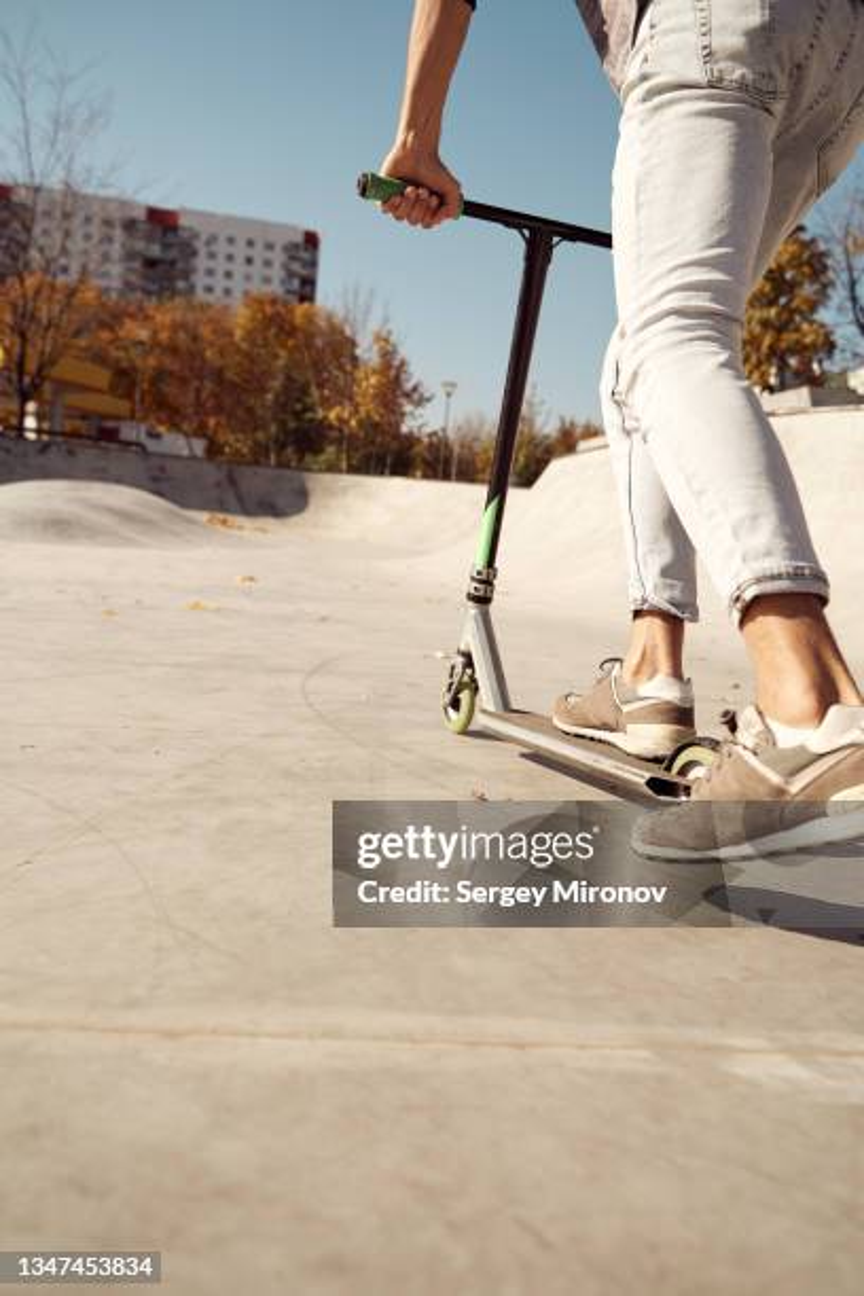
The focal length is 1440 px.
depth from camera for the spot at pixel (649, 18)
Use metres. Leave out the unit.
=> 1.917
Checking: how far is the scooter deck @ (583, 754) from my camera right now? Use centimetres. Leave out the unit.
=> 221.0
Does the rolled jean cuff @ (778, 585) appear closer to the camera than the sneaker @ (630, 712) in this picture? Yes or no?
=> Yes.
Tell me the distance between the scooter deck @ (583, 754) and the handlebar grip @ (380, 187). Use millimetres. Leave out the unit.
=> 926
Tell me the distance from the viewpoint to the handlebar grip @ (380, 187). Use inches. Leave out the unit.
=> 87.3
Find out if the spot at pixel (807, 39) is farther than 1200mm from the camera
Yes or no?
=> Yes.
